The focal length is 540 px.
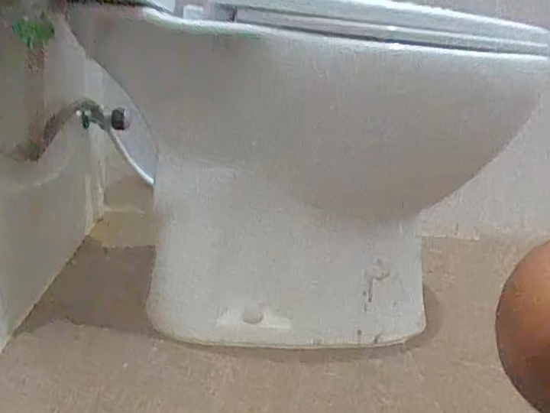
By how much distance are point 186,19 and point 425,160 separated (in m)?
0.377

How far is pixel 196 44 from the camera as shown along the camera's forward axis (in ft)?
1.983

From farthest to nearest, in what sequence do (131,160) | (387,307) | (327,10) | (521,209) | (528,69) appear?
(131,160)
(521,209)
(387,307)
(528,69)
(327,10)

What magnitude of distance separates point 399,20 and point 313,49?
92 millimetres

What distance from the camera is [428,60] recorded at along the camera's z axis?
21.90 inches

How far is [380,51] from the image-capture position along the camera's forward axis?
541 millimetres

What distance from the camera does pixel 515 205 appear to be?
0.792 m

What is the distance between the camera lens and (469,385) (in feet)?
2.088

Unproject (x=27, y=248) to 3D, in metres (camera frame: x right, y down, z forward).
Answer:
(-0.414, 0.070, 0.905)

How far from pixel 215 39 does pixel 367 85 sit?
17.7cm

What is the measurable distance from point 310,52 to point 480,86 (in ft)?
0.681

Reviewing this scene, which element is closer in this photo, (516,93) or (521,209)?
(516,93)

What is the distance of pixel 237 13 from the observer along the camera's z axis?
1.869 feet

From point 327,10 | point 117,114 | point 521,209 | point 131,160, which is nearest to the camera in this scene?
point 327,10

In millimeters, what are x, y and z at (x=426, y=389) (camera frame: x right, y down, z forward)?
(176, 212, 628)

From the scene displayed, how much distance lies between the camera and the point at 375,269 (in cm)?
67.7

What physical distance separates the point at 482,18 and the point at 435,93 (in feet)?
0.318

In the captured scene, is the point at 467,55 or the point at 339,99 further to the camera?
the point at 339,99

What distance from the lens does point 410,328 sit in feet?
2.415

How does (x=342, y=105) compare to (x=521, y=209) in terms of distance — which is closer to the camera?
(x=342, y=105)

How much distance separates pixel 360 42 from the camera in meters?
0.538

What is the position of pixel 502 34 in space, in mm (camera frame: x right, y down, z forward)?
(238, -180, 567)

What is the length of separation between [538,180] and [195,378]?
1.796 feet
